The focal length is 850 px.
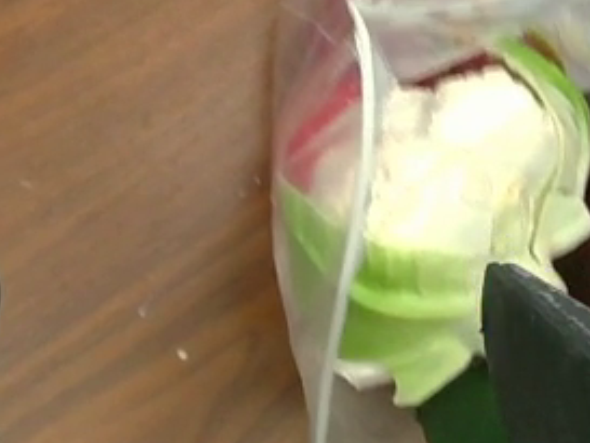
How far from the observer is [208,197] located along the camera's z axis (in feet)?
1.281

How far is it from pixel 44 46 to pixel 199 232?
0.113 m

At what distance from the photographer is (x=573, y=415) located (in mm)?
103

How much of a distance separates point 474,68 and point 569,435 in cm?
15.6

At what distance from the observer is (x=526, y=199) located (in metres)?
0.247

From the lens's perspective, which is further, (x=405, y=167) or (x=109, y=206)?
(x=109, y=206)

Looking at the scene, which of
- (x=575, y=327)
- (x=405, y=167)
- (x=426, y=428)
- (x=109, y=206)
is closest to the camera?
(x=575, y=327)

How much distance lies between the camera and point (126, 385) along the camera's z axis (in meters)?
0.375

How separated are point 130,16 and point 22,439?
0.642 ft

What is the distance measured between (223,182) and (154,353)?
0.083 m

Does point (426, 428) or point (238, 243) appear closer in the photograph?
point (426, 428)

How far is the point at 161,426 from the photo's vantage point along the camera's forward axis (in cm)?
37.6

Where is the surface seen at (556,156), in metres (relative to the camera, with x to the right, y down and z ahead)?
(0.077, -0.019, 0.250)

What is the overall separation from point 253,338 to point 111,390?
66mm

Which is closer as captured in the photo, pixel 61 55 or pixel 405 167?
pixel 405 167

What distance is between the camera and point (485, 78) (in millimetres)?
240

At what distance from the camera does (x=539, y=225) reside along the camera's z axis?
256 mm

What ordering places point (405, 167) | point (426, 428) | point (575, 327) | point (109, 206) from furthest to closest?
point (109, 206), point (426, 428), point (405, 167), point (575, 327)

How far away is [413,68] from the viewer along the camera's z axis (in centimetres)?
23.7

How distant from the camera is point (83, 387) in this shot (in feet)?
1.221

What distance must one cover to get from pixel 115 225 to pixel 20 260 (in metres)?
0.044

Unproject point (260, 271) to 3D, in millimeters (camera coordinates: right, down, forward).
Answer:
(-16, 22, 391)

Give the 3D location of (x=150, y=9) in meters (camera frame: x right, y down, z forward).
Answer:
(-0.069, -0.101, 0.395)
